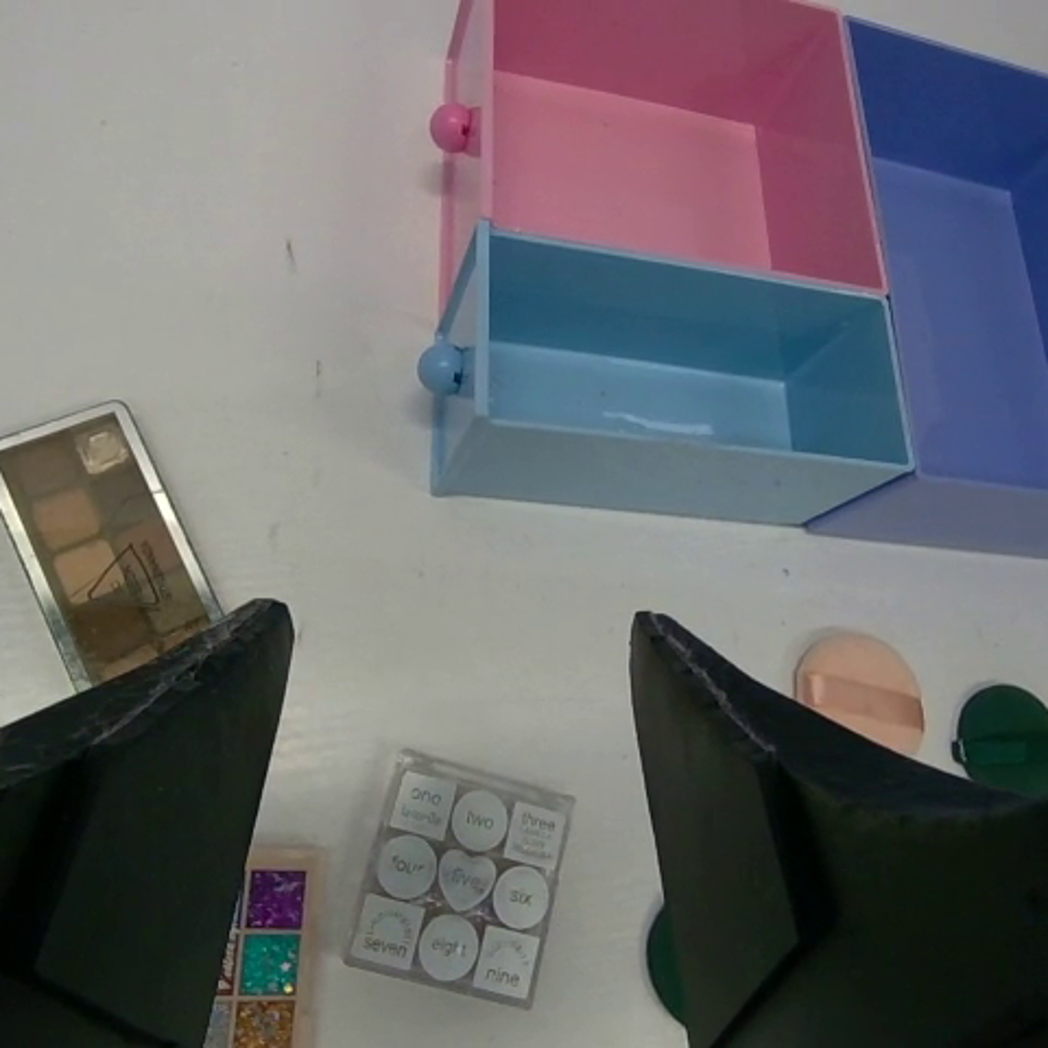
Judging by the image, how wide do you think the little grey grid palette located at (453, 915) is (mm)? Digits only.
66
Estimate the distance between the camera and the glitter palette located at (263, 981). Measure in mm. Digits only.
266
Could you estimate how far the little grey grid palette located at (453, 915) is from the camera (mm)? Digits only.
282
